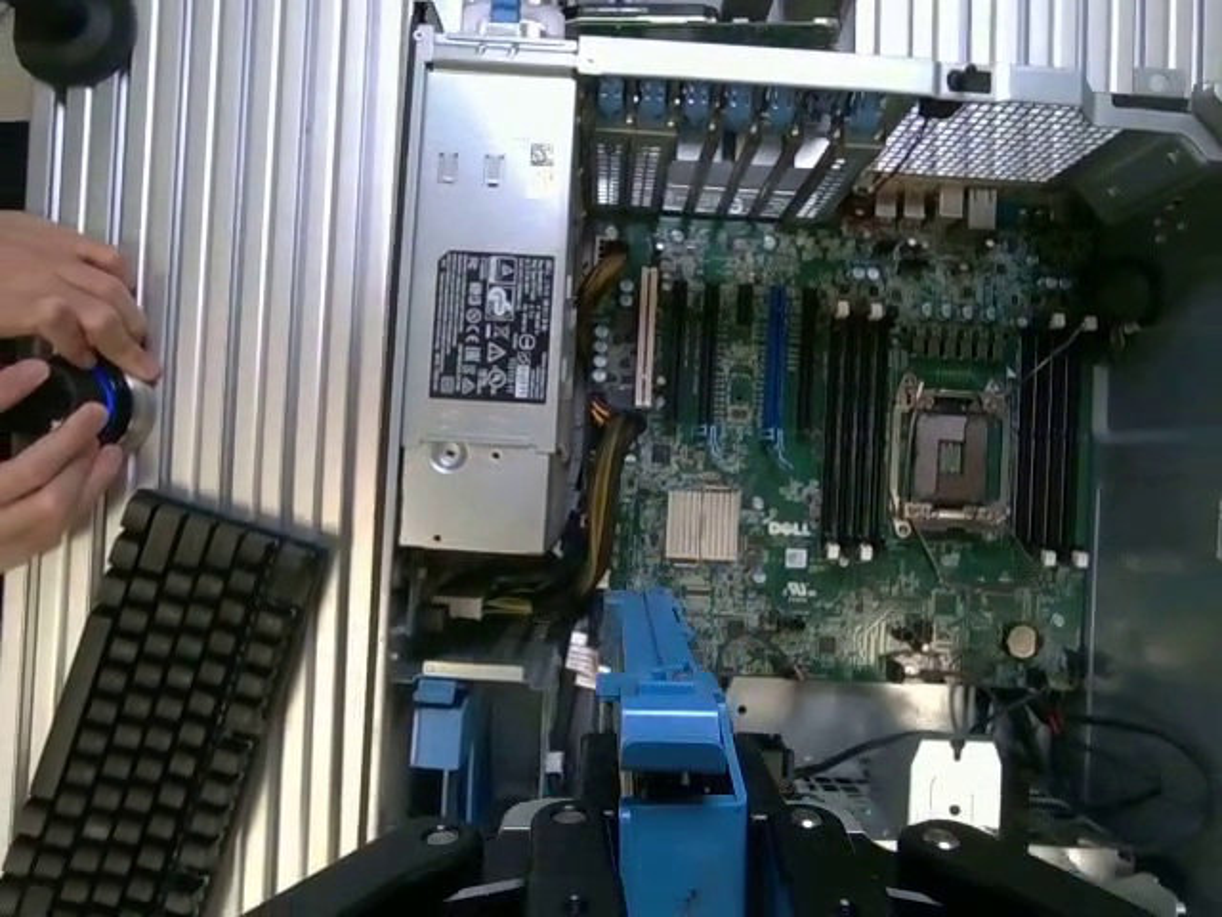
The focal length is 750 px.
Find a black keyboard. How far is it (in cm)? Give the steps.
Pixel: (155, 709)
Endpoints: (61, 695), (248, 762)
Span in the image = √((248 - 61)² + (762 - 695)²) = 199 px
True span ≈ 12.3 cm
Distance from the camera = focal length · true span / span in the image = 750 · 12.3 / 199 = 46.4 cm
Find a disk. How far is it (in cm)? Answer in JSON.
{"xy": [443, 732], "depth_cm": 33.2}
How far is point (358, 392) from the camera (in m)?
0.495
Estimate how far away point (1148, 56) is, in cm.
50.1
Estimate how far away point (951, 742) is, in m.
0.392
